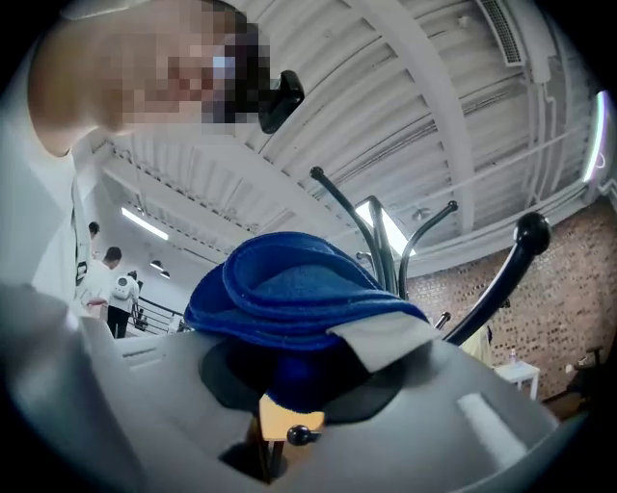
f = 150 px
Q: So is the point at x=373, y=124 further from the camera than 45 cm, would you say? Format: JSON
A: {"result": true}
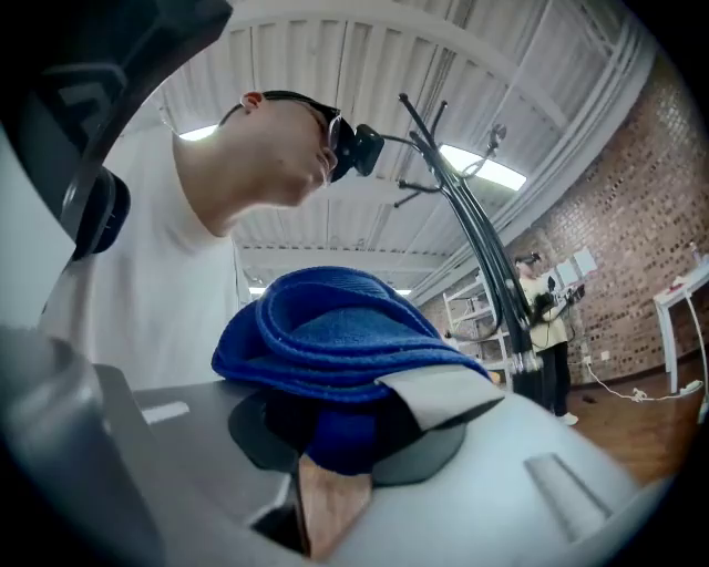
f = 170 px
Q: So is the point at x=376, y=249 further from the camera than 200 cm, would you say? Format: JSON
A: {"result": true}
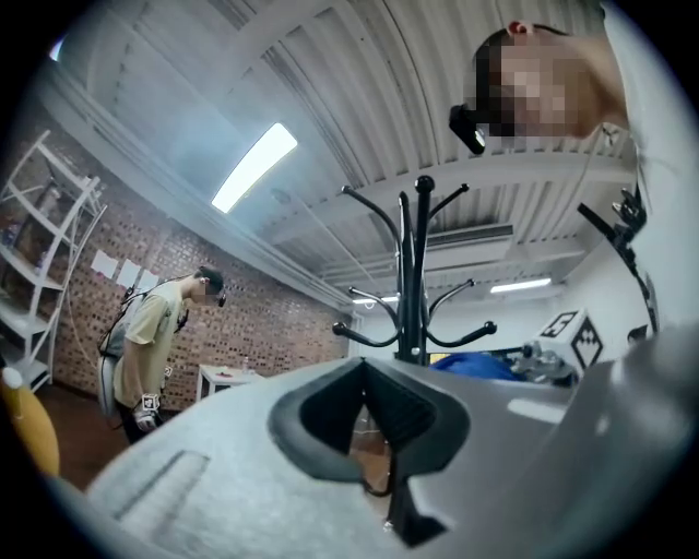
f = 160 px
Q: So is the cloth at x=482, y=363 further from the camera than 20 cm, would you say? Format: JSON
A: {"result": false}
